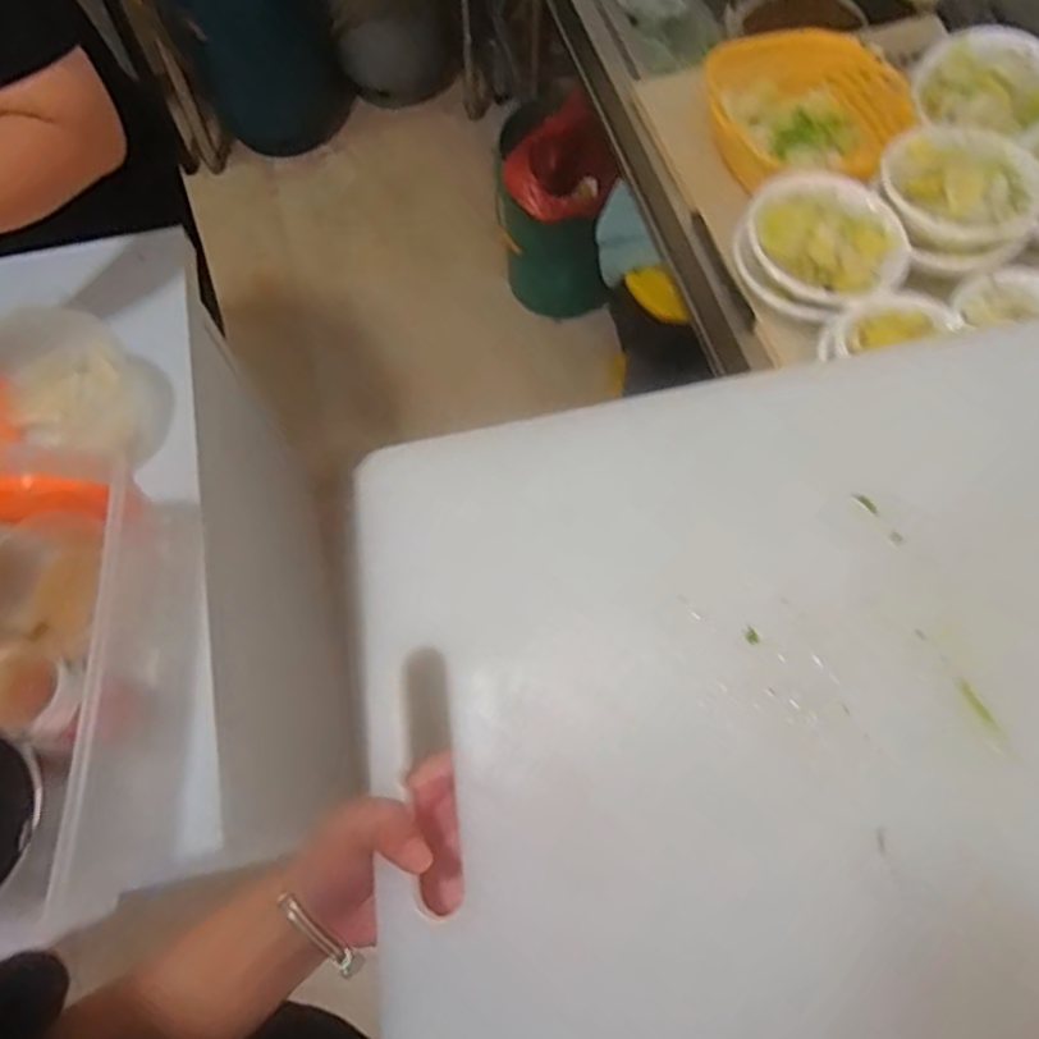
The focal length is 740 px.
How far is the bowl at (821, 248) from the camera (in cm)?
78.4
